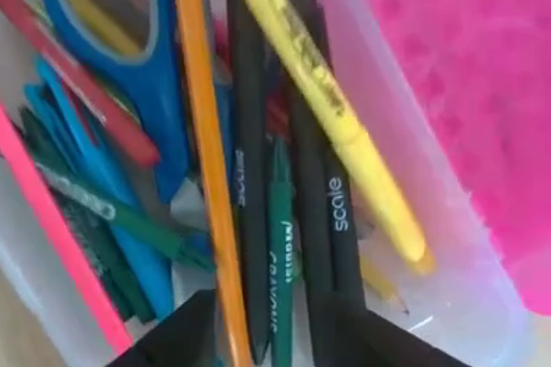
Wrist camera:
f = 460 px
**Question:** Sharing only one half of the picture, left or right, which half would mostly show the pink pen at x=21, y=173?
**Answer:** left

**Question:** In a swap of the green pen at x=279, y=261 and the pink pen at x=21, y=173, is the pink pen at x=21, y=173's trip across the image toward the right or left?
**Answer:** right

